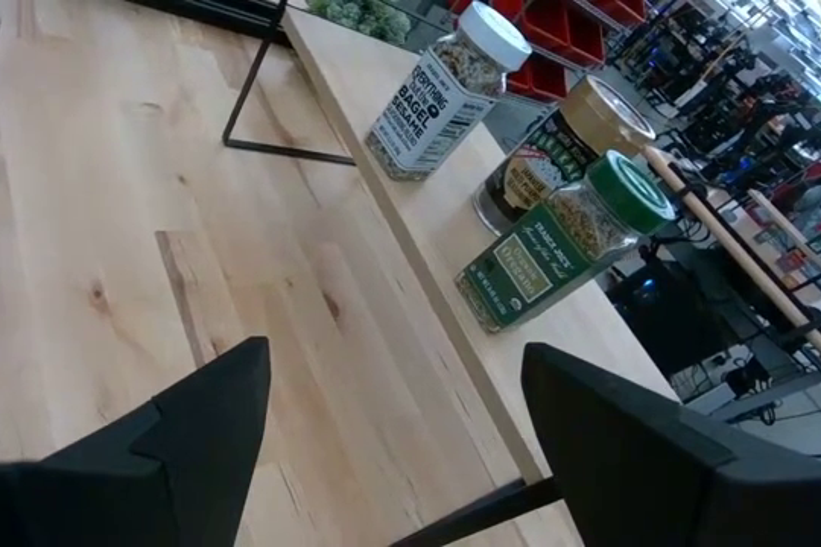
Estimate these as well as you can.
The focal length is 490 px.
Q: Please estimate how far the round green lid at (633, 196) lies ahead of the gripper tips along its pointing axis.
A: Around 12.4 centimeters.
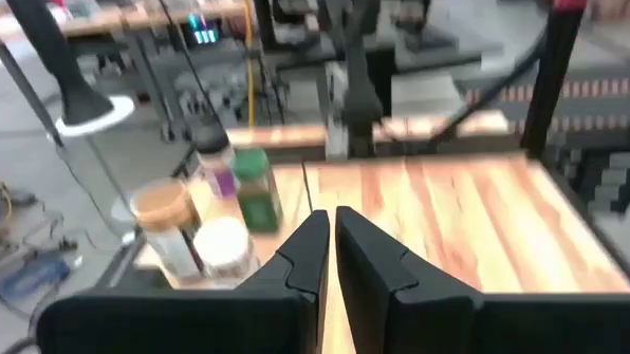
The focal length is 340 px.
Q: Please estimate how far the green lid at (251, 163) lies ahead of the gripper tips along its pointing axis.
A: Around 27.5 centimeters.
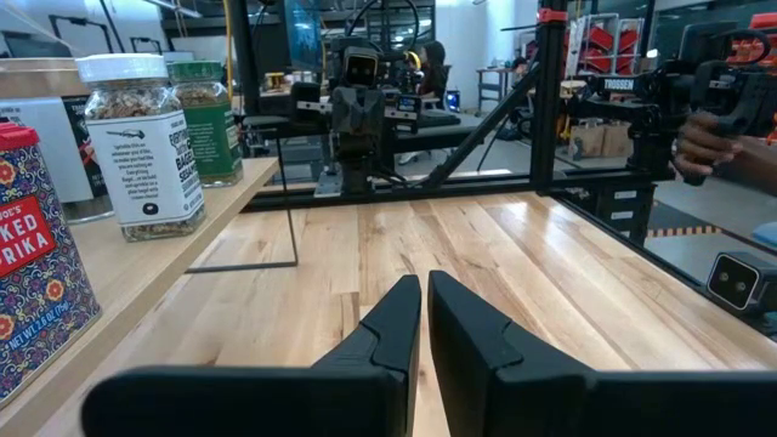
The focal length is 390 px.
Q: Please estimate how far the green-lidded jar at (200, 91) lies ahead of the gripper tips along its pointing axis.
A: Around 27.4 centimeters.
